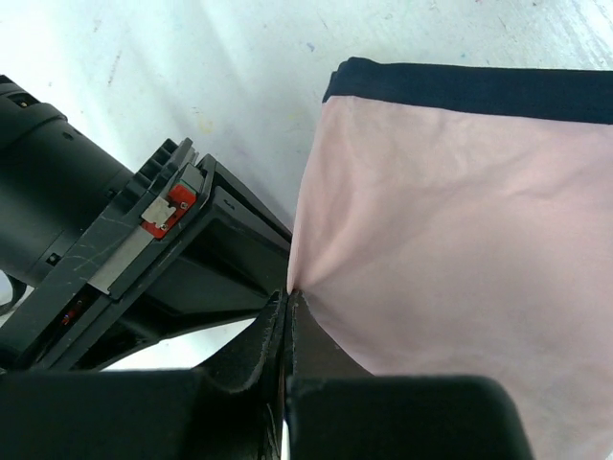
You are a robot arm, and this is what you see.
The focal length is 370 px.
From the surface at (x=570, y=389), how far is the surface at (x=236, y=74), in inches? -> Approx. 8.9 inches
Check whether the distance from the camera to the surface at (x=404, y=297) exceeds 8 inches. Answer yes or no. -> No
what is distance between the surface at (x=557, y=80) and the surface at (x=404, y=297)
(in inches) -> Approx. 4.0 inches
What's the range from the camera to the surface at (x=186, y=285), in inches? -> Approx. 5.6 inches
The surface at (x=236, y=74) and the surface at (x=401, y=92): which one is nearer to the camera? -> The surface at (x=401, y=92)
